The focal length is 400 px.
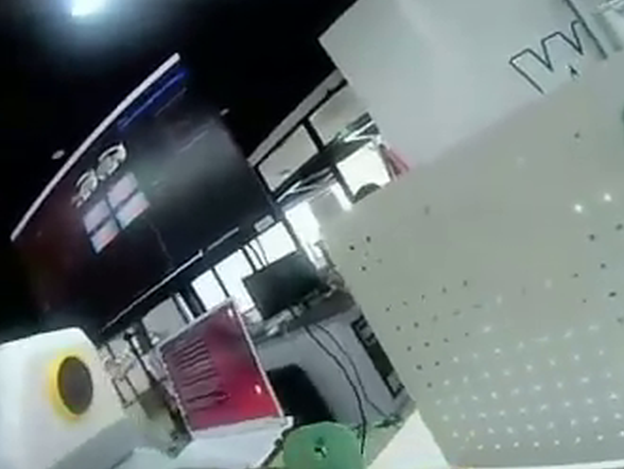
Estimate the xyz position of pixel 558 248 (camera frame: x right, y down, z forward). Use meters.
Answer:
(0.200, 0.005, 0.281)

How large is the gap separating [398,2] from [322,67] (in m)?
1.183

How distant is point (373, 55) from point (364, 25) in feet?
0.845

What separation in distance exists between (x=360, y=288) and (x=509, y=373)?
0.621 feet

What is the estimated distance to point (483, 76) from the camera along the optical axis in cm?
247.2

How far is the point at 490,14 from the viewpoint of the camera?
2.257 m

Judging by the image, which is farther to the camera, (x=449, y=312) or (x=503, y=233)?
(x=449, y=312)

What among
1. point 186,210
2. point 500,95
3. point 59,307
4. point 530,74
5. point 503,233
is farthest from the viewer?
point 500,95

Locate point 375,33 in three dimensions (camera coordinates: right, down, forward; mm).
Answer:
(448, -1502, 2666)

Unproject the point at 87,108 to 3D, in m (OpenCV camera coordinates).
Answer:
(-1.545, -0.926, 2.382)

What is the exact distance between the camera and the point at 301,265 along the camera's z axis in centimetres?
306.4

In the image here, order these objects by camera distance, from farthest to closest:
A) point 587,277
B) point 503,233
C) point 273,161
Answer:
point 273,161 → point 503,233 → point 587,277

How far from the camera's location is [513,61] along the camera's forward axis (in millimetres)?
2285

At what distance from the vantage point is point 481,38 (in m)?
2.372

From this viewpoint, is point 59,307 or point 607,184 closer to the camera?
point 607,184

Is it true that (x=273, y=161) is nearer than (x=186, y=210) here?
No

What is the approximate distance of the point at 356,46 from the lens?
2.803 meters

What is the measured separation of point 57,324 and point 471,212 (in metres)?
0.835

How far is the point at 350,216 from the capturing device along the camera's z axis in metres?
0.421

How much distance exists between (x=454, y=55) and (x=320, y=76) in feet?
5.111

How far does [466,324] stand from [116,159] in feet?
2.080

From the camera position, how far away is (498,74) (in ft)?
7.859

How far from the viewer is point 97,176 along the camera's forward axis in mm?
678
